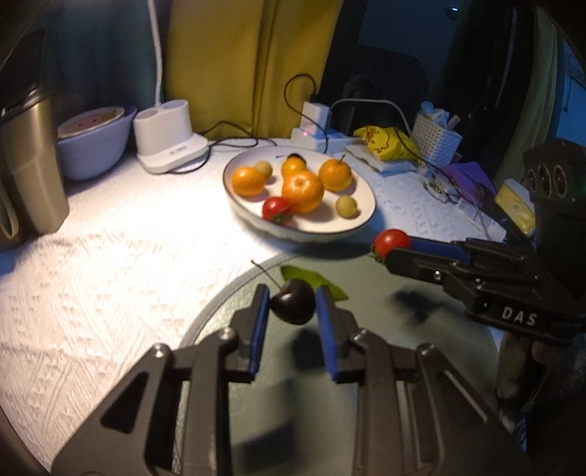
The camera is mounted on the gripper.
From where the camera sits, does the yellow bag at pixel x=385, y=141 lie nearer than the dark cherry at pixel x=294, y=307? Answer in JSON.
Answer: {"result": false}
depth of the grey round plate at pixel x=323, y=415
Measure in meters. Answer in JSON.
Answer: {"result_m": 0.109}
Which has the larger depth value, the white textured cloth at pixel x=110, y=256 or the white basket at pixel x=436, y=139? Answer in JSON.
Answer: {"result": "white basket"}
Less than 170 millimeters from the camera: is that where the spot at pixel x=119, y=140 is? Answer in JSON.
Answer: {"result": false}
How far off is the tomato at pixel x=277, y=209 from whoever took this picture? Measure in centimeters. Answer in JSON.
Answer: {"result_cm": 20.3}
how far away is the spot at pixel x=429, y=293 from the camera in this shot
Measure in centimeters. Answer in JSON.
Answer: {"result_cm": 19.5}
